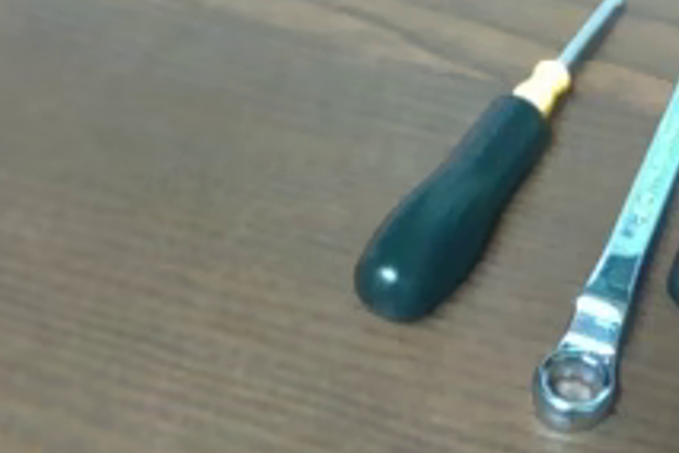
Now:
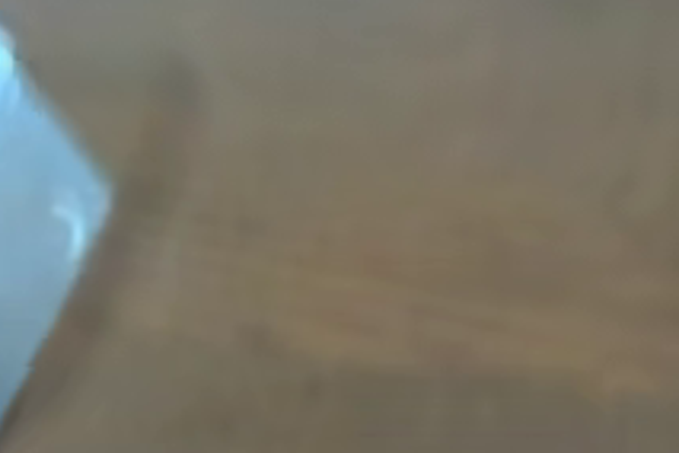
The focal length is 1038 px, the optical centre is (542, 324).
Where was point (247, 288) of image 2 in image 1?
out of view
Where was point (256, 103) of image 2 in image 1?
out of view
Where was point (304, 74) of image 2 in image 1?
out of view
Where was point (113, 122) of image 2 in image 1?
out of view
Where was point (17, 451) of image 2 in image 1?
out of view
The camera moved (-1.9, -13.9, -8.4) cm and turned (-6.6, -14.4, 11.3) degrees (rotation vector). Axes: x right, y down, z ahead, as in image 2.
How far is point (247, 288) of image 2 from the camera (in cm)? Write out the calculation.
Match in image 1: out of view, so can't triangulate
Depth by eye ≈ 45.5 cm
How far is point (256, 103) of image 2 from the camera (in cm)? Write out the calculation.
Match in image 1: out of view, so can't triangulate
Depth by eye ≈ 51.1 cm
